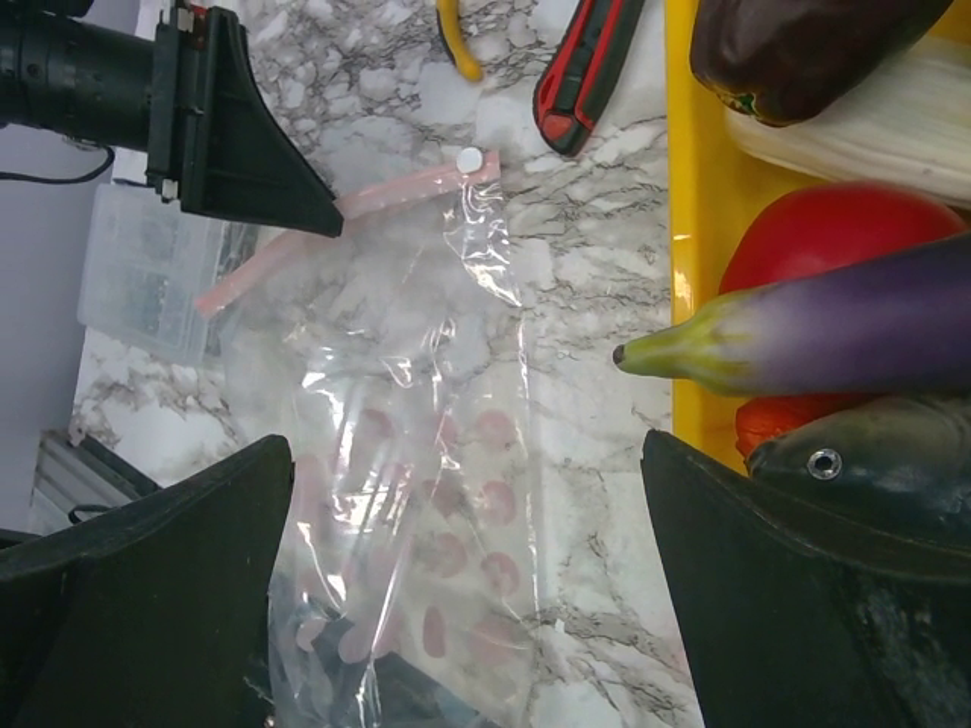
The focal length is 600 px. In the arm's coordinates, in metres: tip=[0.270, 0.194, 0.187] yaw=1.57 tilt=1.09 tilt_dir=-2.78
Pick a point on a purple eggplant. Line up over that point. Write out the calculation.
Purple eggplant: at (882, 325)
Where the gripper would land: (675, 437)
Gap right in the image ≈ 0.089 m
Gap up in the image ≈ 0.030 m
Image right, in the arm's axes = (cos(yaw), sin(yaw)) = (cos(1.57), sin(1.57)) = (0.001, 1.000)
Image up, in the arm's axes = (-sin(yaw), cos(yaw)) = (-1.000, 0.001)
Move = gap right × image right + gap up × image up = 0.089 × (0.001, 1.000) + 0.030 × (-1.000, 0.001) = (-0.030, 0.089) m
Goal = tip + move = (0.270, 0.194) + (-0.030, 0.089) = (0.240, 0.283) m
Length of the move = √((-0.030)² + 0.089²) = 0.094 m
Lined up already (within 0.02 m)? 0.094 ≥ 0.02, so no
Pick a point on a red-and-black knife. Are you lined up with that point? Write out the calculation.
Red-and-black knife: at (578, 82)
Where the gripper would land: (675, 437)
Gap right in the image ≈ -0.034 m
Gap up in the image ≈ 0.184 m
Image right, in the arm's axes = (cos(yaw), sin(yaw)) = (cos(1.57), sin(1.57)) = (0.001, 1.000)
Image up, in the arm's axes = (-sin(yaw), cos(yaw)) = (-1.000, 0.001)
Move = gap right × image right + gap up × image up = -0.034 × (0.001, 1.000) + 0.184 × (-1.000, 0.001) = (-0.184, -0.034) m
Goal = tip + move = (0.270, 0.194) + (-0.184, -0.034) = (0.086, 0.160) m
Length of the move = √((-0.184)² + (-0.034)²) = 0.187 m
Lined up (within 0.02 m)? 0.187 ≥ 0.02, so no
